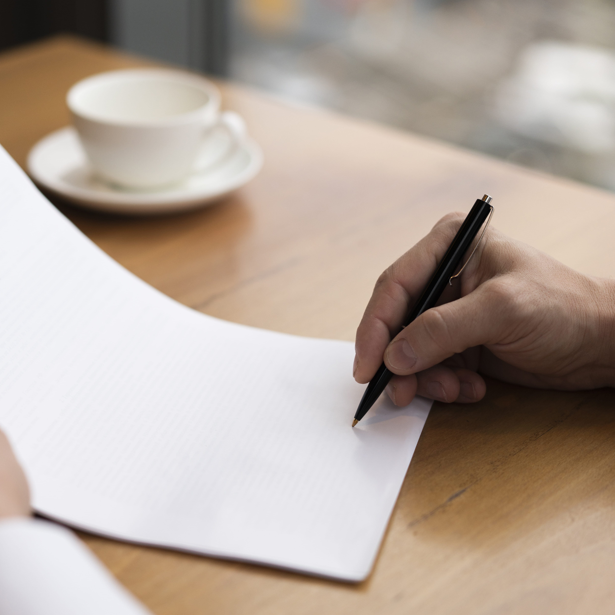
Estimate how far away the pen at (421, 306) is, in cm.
73.4
